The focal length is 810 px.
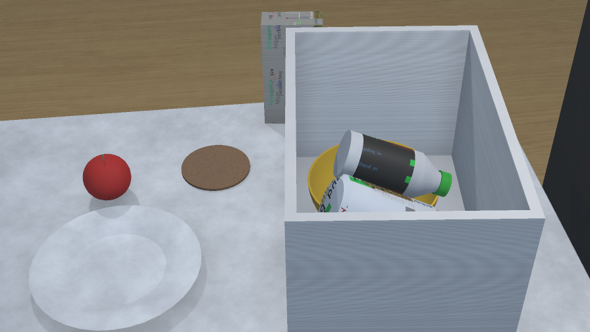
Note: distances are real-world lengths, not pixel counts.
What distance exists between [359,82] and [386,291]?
368 mm

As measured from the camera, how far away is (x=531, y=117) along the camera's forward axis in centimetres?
269.4

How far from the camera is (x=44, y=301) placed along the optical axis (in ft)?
3.274

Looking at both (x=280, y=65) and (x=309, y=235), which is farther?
(x=280, y=65)

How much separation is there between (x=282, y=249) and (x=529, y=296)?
1.059 feet

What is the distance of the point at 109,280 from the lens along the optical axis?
40.78 inches

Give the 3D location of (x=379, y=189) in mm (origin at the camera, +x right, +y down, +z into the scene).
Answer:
(97, 27, 921)

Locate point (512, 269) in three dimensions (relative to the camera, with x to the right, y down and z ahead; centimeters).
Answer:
(22.9, 10.9, 85.0)

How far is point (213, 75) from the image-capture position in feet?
9.553

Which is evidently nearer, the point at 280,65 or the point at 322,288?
the point at 322,288

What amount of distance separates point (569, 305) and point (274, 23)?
563mm

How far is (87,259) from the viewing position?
1.064 m

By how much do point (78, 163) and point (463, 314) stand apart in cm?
63.4

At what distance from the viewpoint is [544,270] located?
1.046 meters

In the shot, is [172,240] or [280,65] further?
[280,65]

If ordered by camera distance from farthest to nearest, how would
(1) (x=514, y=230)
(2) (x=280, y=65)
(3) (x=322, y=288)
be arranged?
1. (2) (x=280, y=65)
2. (3) (x=322, y=288)
3. (1) (x=514, y=230)

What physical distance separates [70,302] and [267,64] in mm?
458

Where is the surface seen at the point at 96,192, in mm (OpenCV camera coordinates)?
(-277, 36, 1126)

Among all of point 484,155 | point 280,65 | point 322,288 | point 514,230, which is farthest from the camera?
point 280,65

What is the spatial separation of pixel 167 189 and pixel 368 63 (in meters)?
0.342

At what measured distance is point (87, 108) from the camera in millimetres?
2764

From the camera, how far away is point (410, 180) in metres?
0.939

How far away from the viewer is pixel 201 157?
1227 millimetres
